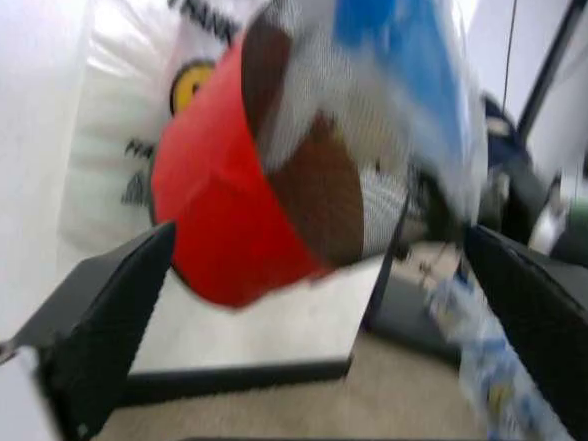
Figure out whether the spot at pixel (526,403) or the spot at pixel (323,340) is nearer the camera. The spot at pixel (323,340)
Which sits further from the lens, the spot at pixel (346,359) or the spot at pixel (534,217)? The spot at pixel (346,359)
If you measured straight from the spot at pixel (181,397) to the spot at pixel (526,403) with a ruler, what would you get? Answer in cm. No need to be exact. 98 centimetres
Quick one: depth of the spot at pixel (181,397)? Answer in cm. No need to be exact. 59 centimetres
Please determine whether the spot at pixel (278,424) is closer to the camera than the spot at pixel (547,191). No
